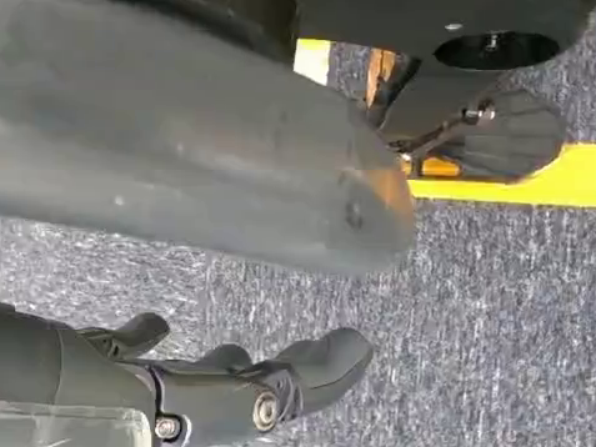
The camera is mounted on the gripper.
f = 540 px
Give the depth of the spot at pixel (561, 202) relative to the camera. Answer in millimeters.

Around 621 mm.

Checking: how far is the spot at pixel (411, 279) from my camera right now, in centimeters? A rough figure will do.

Its depth is about 70 cm.

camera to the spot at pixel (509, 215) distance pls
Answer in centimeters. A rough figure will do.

Estimated at 64 cm.

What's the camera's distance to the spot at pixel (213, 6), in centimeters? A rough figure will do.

11 cm or so.

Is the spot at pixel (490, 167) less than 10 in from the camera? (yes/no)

no

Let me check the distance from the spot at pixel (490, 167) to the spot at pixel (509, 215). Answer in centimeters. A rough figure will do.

My estimate is 6 cm.

